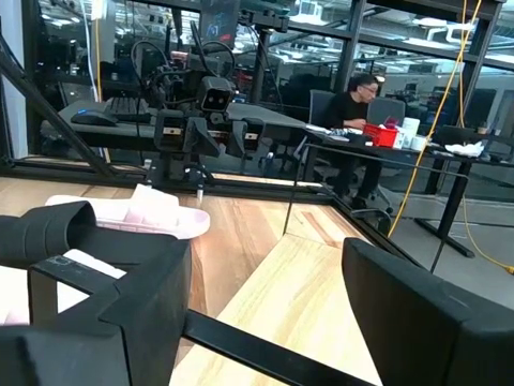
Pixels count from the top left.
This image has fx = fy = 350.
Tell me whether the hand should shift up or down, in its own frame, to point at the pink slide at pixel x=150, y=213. down
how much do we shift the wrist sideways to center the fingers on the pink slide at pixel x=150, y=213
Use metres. left 0.141
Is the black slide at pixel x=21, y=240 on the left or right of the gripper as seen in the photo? left
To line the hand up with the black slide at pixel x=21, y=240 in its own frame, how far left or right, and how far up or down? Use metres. left 0.261, down 0.134
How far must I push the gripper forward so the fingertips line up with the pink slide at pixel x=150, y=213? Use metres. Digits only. 0.373
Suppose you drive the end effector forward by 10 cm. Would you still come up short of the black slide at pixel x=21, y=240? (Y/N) Y
